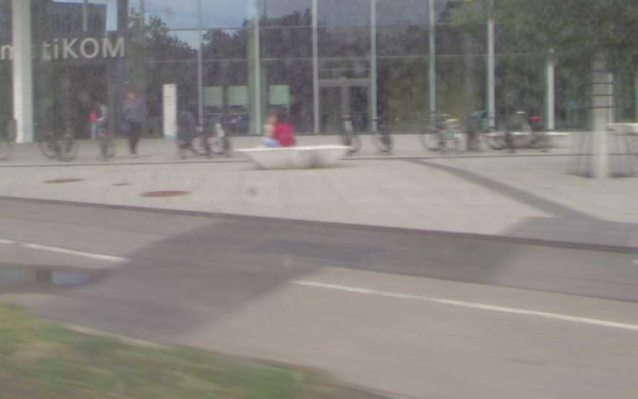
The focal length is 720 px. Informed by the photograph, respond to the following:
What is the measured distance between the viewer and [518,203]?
1001cm

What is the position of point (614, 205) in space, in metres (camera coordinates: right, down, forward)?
(3.69, 0.04, 9.69)

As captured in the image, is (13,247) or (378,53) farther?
(378,53)

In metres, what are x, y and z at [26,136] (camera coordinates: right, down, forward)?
(-12.35, -2.51, 29.08)

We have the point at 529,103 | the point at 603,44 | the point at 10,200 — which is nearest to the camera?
the point at 10,200

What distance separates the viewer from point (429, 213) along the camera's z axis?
365 inches

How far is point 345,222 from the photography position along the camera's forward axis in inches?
348

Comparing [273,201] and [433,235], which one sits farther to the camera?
[273,201]

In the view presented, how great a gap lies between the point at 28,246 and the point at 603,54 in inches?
383

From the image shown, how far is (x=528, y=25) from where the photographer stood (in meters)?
11.4

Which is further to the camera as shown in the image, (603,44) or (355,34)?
(355,34)

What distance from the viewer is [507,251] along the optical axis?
7.11 m

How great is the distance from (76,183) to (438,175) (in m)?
6.77

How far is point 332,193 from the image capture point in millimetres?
11261

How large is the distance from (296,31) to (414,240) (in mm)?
24523

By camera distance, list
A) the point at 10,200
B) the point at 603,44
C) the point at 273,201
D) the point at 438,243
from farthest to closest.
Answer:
the point at 603,44, the point at 10,200, the point at 273,201, the point at 438,243

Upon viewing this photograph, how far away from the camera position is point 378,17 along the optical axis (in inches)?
1228

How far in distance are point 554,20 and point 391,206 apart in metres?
4.36

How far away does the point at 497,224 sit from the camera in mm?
8503

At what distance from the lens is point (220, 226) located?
8.57 m

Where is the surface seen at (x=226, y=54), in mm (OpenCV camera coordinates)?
(-4065, -6063, 30837)

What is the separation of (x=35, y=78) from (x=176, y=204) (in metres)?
24.1

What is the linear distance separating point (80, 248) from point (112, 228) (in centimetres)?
111
